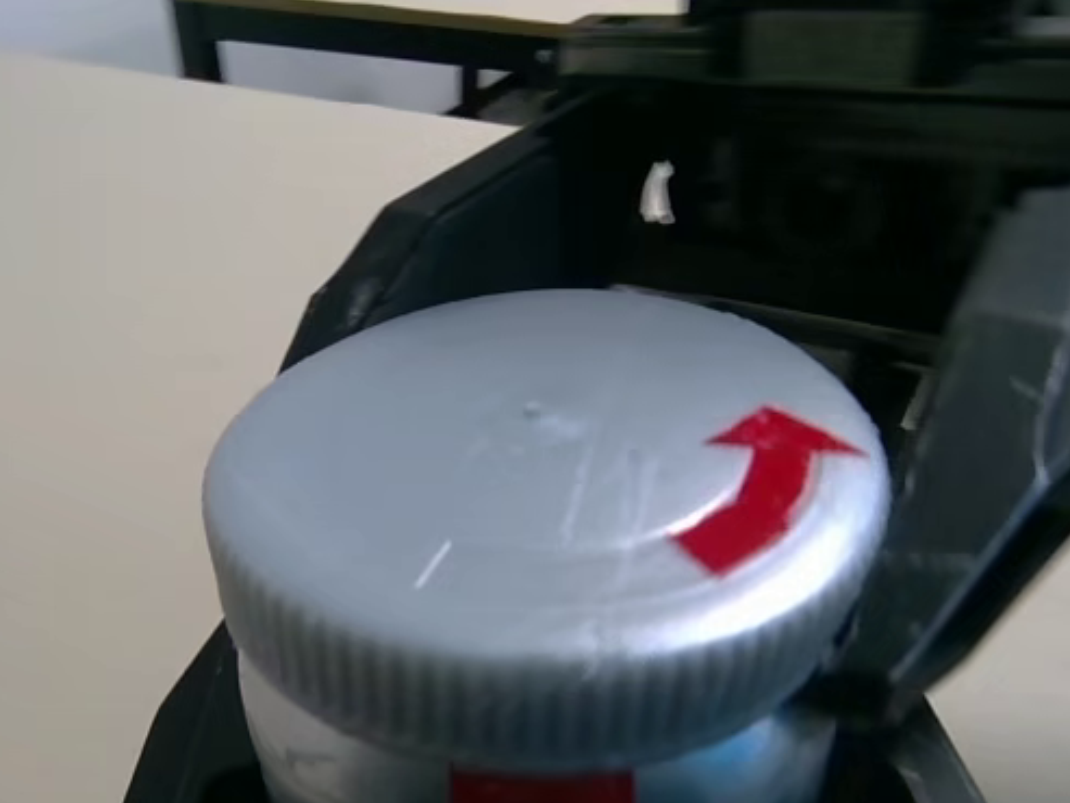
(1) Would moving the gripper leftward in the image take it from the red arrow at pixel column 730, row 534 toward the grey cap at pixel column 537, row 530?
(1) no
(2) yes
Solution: (2)
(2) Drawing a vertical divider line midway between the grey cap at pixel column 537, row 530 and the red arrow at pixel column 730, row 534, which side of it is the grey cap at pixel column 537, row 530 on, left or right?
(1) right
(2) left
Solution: (2)
